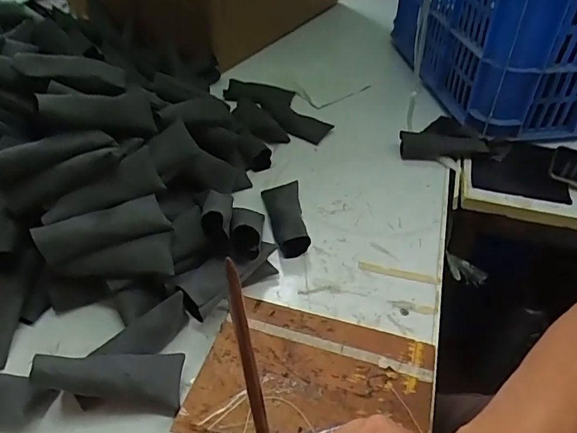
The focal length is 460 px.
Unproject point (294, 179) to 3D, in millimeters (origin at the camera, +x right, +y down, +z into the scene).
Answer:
(7, -44, 547)

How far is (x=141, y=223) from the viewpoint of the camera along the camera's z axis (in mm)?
407

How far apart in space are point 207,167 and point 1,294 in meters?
0.227

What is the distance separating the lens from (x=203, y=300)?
395 mm

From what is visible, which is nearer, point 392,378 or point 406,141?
point 392,378

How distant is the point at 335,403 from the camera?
0.348 meters

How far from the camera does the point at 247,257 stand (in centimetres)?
41.5

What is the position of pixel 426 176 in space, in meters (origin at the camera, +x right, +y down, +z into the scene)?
(0.169, -0.049, 0.569)

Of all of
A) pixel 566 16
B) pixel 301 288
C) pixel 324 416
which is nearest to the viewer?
pixel 324 416

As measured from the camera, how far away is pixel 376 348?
0.383 meters

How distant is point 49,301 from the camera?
0.414m

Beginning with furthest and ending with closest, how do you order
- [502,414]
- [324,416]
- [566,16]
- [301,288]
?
[566,16], [301,288], [324,416], [502,414]

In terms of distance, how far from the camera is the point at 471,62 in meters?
0.605

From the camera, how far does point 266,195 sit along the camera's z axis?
21.17 inches

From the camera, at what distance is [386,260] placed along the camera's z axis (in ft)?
1.535

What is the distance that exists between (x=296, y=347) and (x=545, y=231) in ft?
1.144

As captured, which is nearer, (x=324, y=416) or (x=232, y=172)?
(x=324, y=416)

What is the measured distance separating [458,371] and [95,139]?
2.411 ft

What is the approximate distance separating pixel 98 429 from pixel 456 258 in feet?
1.493

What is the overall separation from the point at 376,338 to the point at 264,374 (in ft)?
0.321

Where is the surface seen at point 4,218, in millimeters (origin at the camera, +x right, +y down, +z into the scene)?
(-252, 2, 412)

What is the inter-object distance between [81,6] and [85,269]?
0.651 metres
